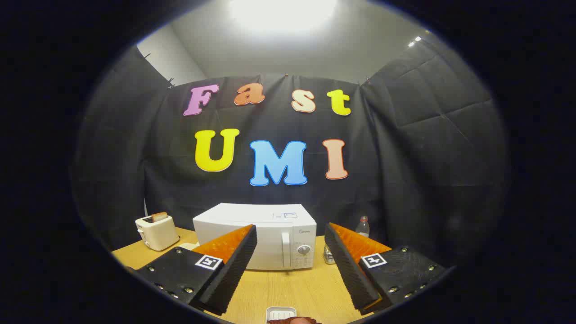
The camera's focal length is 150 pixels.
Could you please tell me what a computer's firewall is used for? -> Blocking unwanted network traffic
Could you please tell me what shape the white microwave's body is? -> Rectangular and box-like
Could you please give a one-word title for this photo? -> Kitchenette
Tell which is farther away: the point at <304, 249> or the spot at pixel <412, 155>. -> the spot at pixel <412, 155>
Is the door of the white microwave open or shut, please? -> It is shut
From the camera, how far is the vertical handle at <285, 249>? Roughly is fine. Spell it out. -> thirty-seven centimetres
